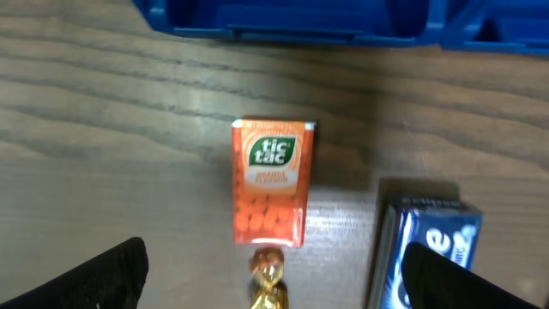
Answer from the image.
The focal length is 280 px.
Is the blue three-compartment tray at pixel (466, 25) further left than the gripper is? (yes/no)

no

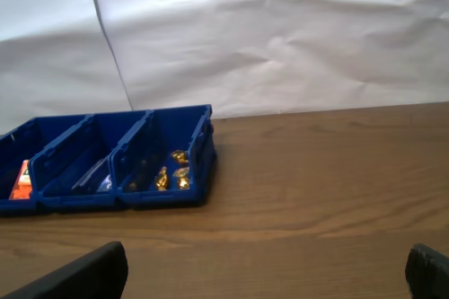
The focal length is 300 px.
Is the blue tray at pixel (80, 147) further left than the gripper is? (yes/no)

yes

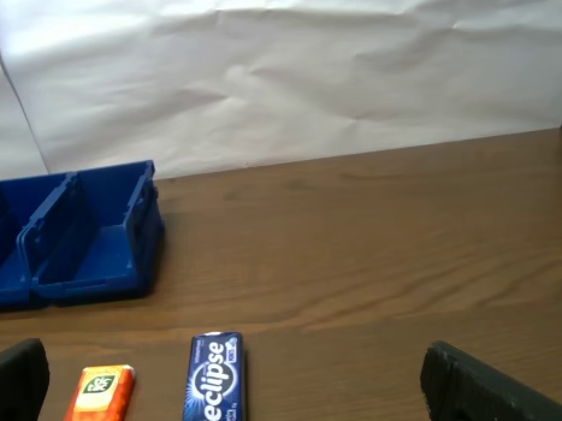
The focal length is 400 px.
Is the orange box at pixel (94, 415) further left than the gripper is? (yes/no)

yes

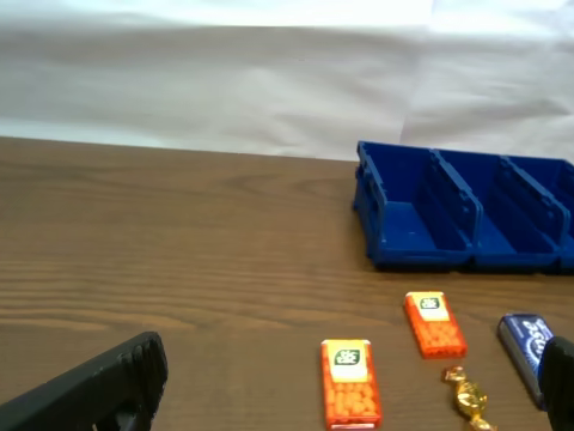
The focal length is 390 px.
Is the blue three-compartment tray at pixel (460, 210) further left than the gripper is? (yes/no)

no

